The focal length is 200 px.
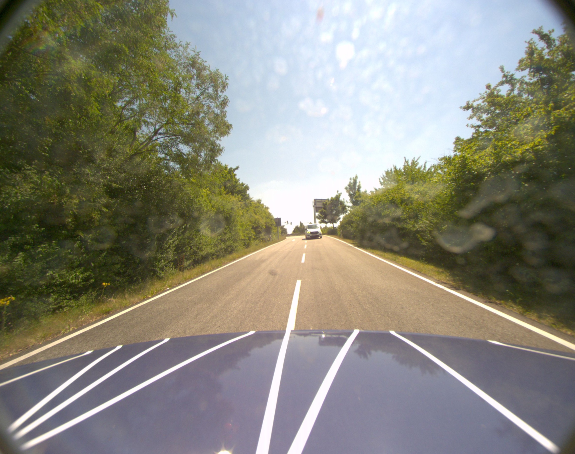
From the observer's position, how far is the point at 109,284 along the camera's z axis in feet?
18.0

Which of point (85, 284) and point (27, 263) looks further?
point (85, 284)

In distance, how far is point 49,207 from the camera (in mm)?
4372

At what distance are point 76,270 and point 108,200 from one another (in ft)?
9.37

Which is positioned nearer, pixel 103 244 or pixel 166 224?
pixel 103 244

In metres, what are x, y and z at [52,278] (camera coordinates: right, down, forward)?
(-4.91, 1.03, 4.19)

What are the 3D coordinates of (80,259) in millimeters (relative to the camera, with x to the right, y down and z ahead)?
(-5226, 767, 5073)

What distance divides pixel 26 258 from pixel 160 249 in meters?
3.29

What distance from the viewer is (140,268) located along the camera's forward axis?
6554 millimetres

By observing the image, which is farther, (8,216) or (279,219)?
(279,219)

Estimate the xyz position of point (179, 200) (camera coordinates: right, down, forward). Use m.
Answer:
(-4.59, -1.20, 8.53)

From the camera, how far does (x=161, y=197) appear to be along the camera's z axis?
764cm

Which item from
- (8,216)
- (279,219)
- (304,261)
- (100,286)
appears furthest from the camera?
(279,219)

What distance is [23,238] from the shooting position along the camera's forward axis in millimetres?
4015

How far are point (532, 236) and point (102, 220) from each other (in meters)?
11.6

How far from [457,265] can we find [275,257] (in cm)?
815

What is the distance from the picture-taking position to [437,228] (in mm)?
8199

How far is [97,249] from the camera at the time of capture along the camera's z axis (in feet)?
18.0

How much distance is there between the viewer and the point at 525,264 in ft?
16.3

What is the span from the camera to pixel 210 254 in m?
9.85

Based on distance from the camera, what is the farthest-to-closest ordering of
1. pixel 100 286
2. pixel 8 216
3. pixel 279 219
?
1. pixel 279 219
2. pixel 100 286
3. pixel 8 216

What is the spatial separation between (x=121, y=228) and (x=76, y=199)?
5.13 feet

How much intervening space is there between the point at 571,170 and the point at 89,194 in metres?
11.1
